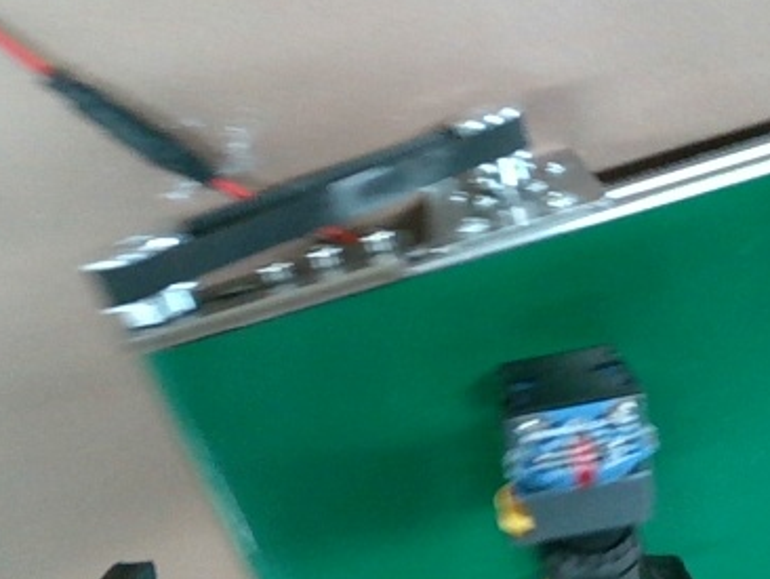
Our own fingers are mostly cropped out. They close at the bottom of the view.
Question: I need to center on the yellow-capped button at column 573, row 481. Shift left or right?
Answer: Right

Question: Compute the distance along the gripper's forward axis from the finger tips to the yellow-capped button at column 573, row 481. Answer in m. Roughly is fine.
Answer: 0.04m

